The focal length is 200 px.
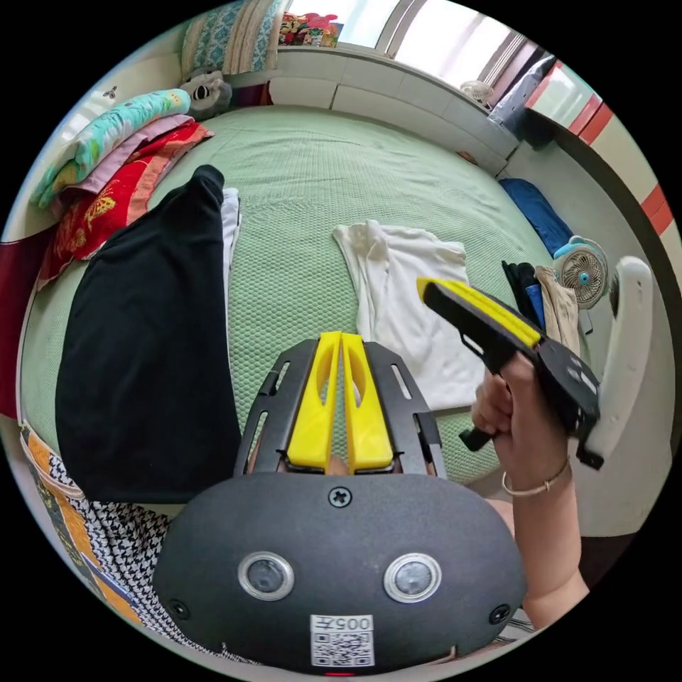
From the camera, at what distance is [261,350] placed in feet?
0.755

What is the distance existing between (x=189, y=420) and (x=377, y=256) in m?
0.341

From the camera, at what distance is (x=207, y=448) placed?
15.7cm

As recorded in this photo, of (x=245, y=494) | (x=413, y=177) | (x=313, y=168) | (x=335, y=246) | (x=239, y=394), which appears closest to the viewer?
(x=245, y=494)

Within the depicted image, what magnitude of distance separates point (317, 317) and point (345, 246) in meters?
0.133

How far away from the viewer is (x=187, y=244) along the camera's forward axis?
0.534 ft

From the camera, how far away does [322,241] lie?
0.972ft

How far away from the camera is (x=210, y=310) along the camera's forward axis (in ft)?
0.553

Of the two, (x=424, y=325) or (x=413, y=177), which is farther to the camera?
(x=413, y=177)

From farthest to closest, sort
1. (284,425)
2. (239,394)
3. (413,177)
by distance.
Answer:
(413,177), (239,394), (284,425)

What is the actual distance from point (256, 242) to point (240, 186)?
0.658 feet

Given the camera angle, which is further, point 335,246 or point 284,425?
point 335,246

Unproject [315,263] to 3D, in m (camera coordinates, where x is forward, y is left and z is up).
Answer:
(0.279, 0.042, 0.120)

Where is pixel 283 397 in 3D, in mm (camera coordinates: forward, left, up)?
(80, 25, -22)

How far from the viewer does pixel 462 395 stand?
277mm

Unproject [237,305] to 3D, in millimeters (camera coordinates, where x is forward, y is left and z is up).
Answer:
(235, 139, 51)

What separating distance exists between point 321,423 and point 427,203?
0.570 m

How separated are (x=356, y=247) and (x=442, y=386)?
0.257 m

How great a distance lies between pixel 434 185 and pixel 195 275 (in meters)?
0.726

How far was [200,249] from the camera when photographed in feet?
0.539

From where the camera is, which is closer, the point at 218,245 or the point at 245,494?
the point at 245,494

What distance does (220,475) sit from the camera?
0.159m

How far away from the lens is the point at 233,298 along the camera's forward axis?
0.235 meters
